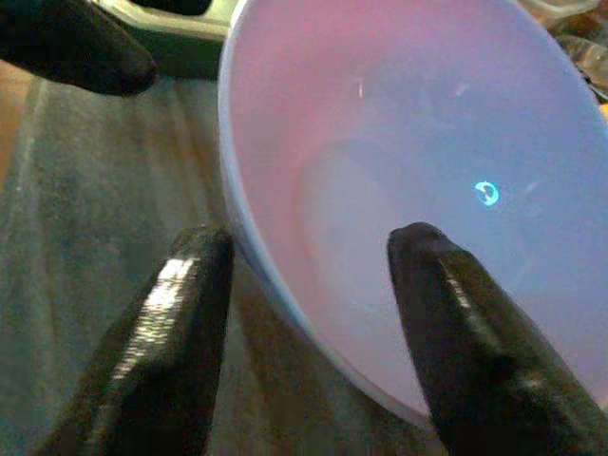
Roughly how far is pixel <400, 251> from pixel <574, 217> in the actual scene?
about 10.4 cm
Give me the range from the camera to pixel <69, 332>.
about 11.3 cm
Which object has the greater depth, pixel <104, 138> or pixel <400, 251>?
pixel <104, 138>
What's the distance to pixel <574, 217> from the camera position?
about 15.5 cm
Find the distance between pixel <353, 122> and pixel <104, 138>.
about 10.7 cm
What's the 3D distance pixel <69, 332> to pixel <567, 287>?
about 17.6 cm
